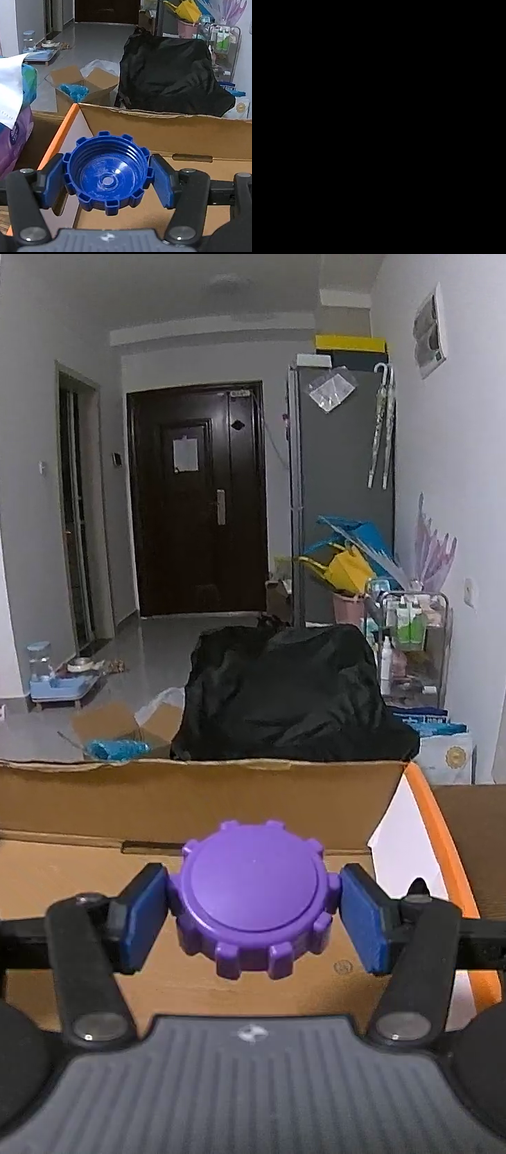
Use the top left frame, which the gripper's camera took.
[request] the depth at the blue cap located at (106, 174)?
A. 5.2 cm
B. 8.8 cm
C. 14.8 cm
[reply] C.
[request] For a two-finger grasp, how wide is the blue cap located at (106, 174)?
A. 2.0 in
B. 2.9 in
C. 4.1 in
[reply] A.
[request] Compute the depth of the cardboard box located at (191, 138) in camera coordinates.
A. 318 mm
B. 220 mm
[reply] A.
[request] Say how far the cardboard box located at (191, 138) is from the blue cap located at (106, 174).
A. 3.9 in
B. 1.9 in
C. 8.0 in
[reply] C.
